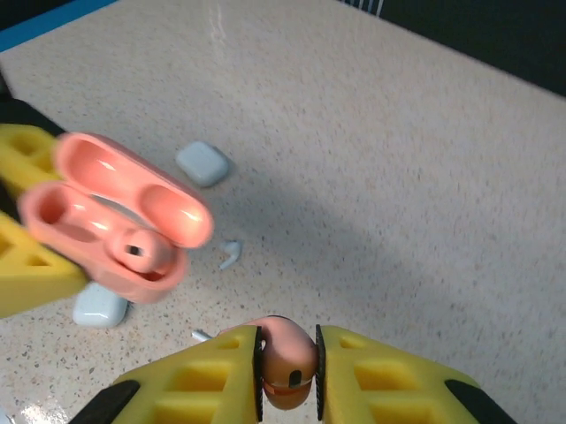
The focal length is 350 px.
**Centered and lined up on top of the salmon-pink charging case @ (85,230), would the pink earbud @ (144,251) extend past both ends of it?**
no

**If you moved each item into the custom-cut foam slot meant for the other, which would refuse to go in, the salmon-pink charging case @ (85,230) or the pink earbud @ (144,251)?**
the salmon-pink charging case

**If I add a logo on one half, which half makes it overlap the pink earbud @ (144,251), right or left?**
left

